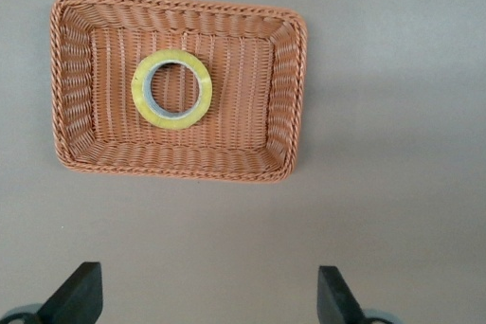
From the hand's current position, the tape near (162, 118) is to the left.
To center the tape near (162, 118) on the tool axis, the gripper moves 9.3 cm left and 7.0 cm up.
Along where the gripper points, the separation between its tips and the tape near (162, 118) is 37.2 cm.
